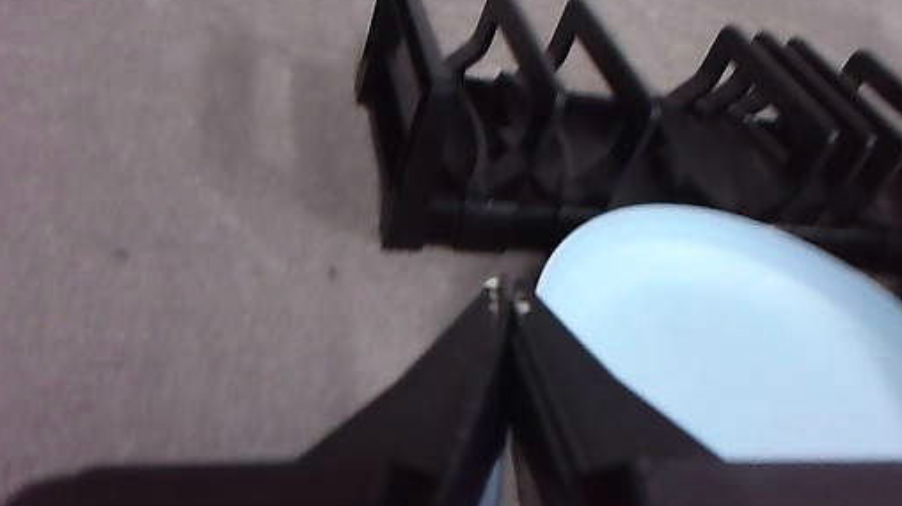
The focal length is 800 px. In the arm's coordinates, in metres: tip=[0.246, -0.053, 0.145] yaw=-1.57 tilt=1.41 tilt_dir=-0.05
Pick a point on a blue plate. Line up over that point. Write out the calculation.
Blue plate: pixel (760, 348)
Spot straight below the gripper: below the picture
Error right in the picture ≈ 0.155 m
Error up in the picture ≈ 0.160 m
Picture right, in the arm's axes = (cos(yaw), sin(yaw)) = (cos(-1.57), sin(-1.57)) = (0.001, -1.000)
Picture up, in the arm's axes = (-sin(yaw), cos(yaw)) = (1.000, 0.001)
Move = error right · picture right + error up · picture up = 0.155 · (0.001, -1.000) + 0.160 · (1.000, 0.001) = (0.160, -0.155) m
Goal = tip + move = (0.246, -0.053) + (0.160, -0.155) = (0.406, -0.208) m
Distance to move = √(0.160² + (-0.155)²) = 0.223 m
Lined up before moving (within 0.02 m)? 0.223 ≥ 0.02, so no
